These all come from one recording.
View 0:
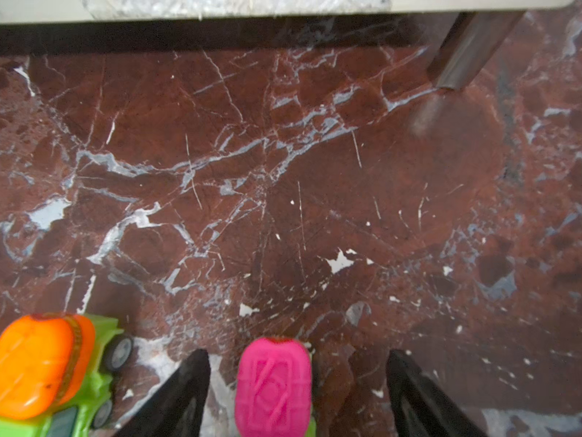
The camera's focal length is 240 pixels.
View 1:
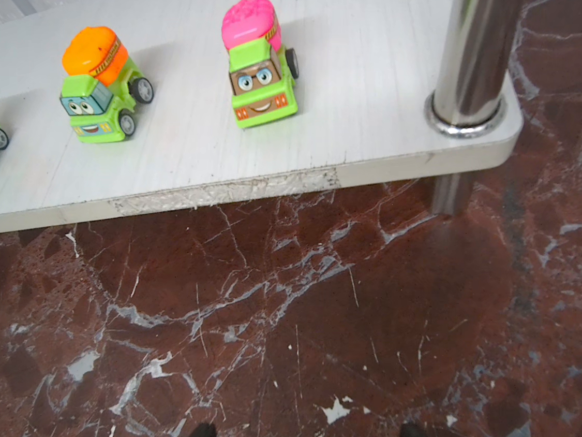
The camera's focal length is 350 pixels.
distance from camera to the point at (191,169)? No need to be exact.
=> 0.17 m.
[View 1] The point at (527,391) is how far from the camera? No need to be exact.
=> 0.15 m.
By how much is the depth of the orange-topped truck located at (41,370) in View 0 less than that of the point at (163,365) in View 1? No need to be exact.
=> 0.12 m.
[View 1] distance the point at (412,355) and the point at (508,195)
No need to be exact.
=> 0.10 m.
